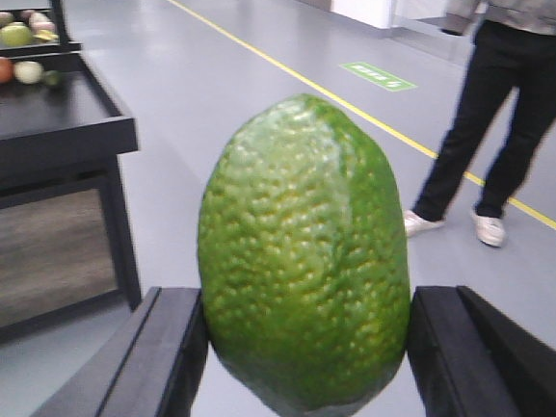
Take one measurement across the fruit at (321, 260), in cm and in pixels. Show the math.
Actual span ≈ 5.2 cm
Opposite edges: (200, 276), (405, 249)
Span in pixels = sqrt((405 - 200)^2 + (276 - 249)^2) = 207 px
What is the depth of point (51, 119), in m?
1.369
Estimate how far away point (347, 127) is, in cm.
12.3
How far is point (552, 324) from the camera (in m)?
1.722
